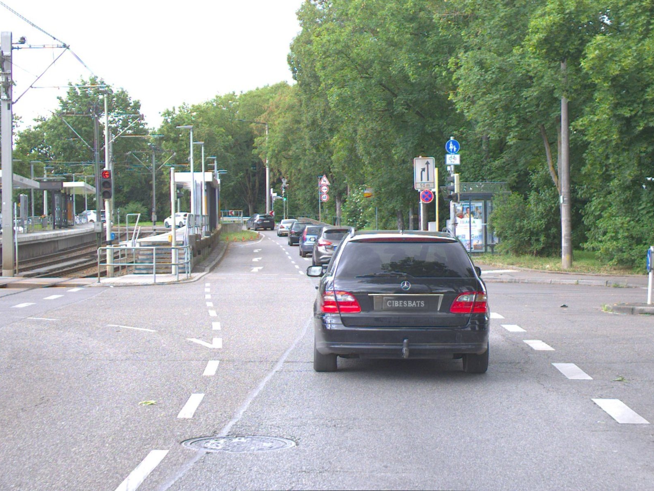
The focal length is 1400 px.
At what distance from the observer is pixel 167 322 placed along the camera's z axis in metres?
21.8

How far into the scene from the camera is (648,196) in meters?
39.6

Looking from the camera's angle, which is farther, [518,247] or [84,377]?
[518,247]

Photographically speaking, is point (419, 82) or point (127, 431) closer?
point (127, 431)

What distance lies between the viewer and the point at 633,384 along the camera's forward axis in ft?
45.6

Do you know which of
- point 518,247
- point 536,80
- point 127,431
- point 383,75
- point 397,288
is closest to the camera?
point 127,431

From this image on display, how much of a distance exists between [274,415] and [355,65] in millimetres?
48012

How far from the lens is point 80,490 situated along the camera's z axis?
8.23m

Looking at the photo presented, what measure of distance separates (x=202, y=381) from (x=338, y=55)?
146 ft

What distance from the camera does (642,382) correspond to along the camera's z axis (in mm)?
14144

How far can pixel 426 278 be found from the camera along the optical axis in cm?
1300

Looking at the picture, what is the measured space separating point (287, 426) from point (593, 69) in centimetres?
3087

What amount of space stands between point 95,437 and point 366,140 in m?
60.4

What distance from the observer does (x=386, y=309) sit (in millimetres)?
13012

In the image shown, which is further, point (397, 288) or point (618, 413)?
point (397, 288)

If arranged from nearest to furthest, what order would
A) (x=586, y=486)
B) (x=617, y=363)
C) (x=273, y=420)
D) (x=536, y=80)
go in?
(x=586, y=486), (x=273, y=420), (x=617, y=363), (x=536, y=80)

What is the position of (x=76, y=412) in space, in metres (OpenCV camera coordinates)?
(-2.04, 1.35, 11.45)

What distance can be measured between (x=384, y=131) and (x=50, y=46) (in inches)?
934

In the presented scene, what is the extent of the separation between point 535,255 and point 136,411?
3681 cm

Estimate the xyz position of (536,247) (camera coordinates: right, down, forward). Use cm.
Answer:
(722, 6, 4832)

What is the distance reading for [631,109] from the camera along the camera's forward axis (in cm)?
3592

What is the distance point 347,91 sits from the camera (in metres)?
57.7

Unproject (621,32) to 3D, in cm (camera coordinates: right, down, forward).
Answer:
(815, -585, 3861)
